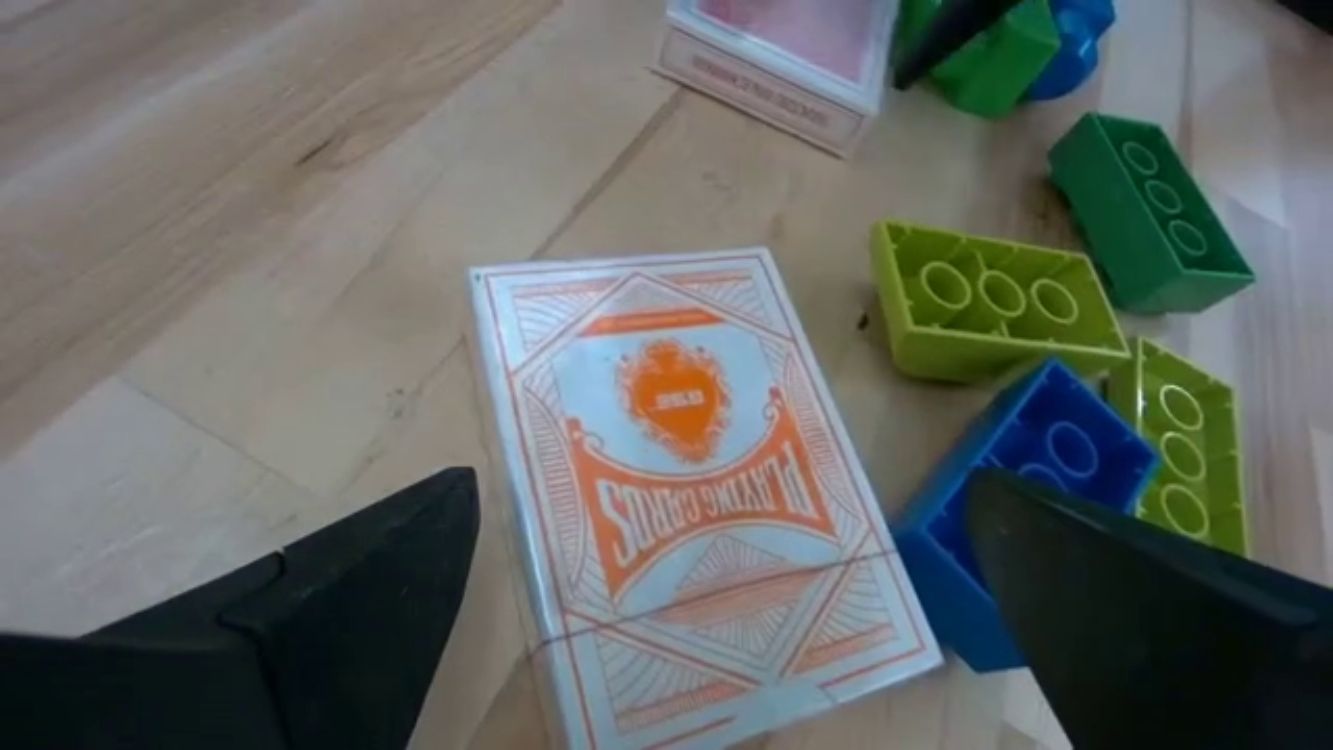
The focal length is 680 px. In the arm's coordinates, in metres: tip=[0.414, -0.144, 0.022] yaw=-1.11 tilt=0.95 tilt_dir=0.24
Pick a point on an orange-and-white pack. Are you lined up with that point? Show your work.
Orange-and-white pack: at (688, 480)
Spot straight below the gripper: (712, 519)
Error right in the picture ≈ -0.004 m
Error up in the picture ≈ 0.007 m
Picture right, in the arm's axes = (cos(yaw), sin(yaw)) = (cos(-1.11), sin(-1.11)) = (0.445, -0.896)
Picture up, in the arm's axes = (-sin(yaw), cos(yaw)) = (0.896, 0.445)
Move = error right · picture right + error up · picture up = -0.004 · (0.445, -0.896) + 0.007 · (0.896, 0.445) = (0.004, 0.007) m
Goal = tip + move = (0.414, -0.144) + (0.004, 0.007) = (0.418, -0.137) m
Length of the move = √(0.004² + 0.007²) = 0.008 m
Lined up (within 0.02 m)? 0.008 < 0.02, so yes
